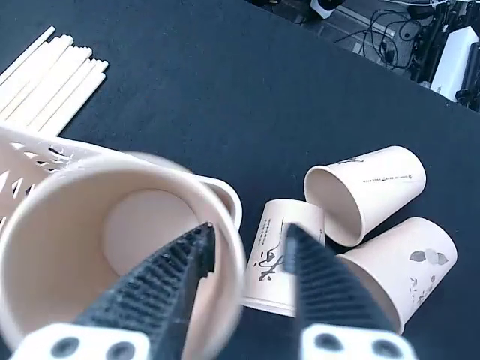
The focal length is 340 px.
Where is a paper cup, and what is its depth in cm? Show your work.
Position in the image: (358, 190)
Edges: (343, 160), (388, 216)
Size in pixels = sqrt((388 - 343)**2 + (216 - 160)**2) = 72 px
True size ~ 5.9 cm
Distance from the camera = focal length * true size / size in pixels = 340 * 5.9 / 72 = 27.9 cm
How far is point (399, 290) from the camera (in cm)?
24.9
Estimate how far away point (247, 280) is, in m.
0.25
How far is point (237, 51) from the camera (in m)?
0.35
